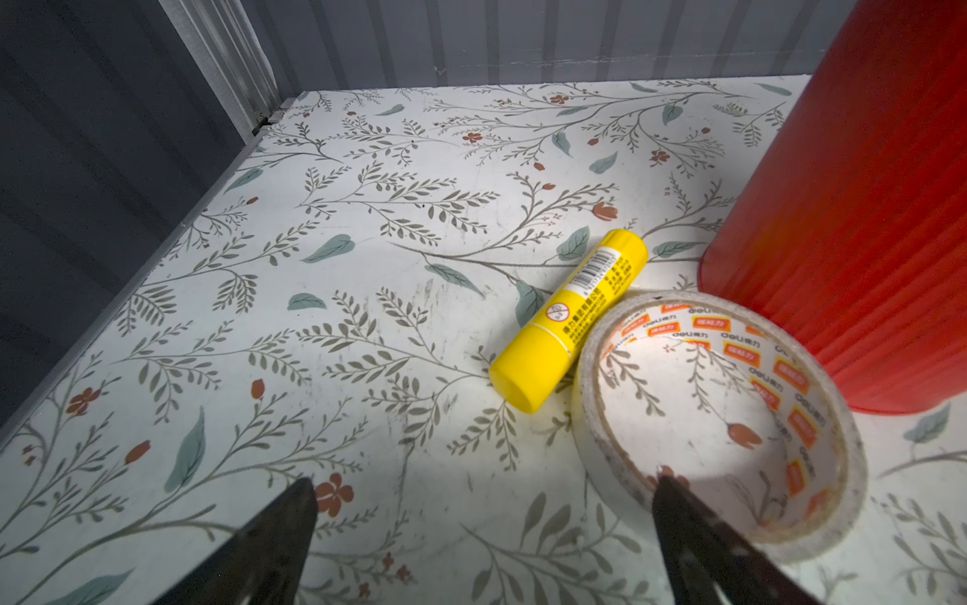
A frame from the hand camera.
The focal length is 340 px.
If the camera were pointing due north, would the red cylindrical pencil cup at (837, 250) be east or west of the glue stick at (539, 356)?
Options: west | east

east

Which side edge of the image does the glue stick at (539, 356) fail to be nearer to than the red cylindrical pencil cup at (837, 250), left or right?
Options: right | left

right

